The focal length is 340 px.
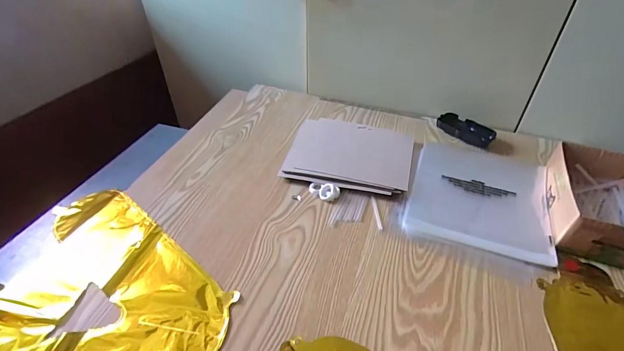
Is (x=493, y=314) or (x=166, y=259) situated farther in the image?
(x=166, y=259)

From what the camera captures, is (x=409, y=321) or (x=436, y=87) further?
(x=436, y=87)

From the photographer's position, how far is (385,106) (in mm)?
775

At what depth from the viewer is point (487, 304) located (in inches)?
16.58

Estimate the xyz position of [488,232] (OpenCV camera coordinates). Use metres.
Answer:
(0.260, 0.083, 0.503)

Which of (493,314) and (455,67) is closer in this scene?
(493,314)

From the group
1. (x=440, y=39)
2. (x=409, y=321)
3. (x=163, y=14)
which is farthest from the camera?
(x=163, y=14)

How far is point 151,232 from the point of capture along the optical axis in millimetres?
502

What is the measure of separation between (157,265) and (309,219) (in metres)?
0.223

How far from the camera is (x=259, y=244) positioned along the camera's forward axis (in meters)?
0.489

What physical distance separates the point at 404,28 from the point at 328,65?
0.574 feet

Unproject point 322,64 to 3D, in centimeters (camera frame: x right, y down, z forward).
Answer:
(2.3, -24.7, 75.7)

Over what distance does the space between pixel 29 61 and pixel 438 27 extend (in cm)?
101.8

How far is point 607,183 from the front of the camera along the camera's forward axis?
0.543 m

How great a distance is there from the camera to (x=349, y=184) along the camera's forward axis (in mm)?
579

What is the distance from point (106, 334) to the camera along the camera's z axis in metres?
0.389

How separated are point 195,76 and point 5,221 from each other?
68.2 cm

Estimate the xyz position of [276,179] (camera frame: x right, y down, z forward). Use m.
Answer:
(-0.063, 0.007, 0.597)

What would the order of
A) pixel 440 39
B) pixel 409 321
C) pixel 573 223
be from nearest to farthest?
1. pixel 409 321
2. pixel 573 223
3. pixel 440 39

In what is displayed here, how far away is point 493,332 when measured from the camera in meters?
0.395

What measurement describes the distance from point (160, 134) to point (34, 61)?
19.08 inches

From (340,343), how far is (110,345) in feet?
0.845

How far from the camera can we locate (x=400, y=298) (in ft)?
1.399
